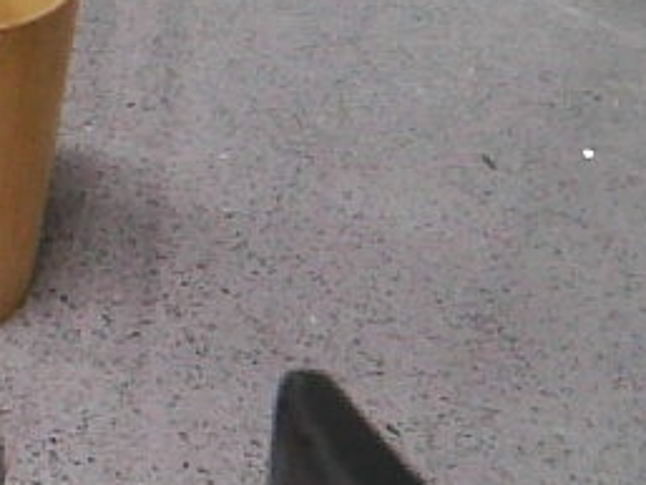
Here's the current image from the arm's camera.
From where the picture was taken, the point at <262, 76> is about 0.571 metres away.
Looking at the point at <16, 131> and the point at <348, 378>, the one further back is the point at <348, 378>.
Straight-line distance, the point at <624, 310> to the point at <589, 272>: 0.021 metres.
Comparing the point at <624, 310> and the point at <370, 26>, the smaller distance from the camera belongs to the point at <624, 310>.
In camera coordinates, the point at <589, 272> has a depth of 0.526 metres.
The distance between the lens and the point at <164, 141> is 0.519 metres.
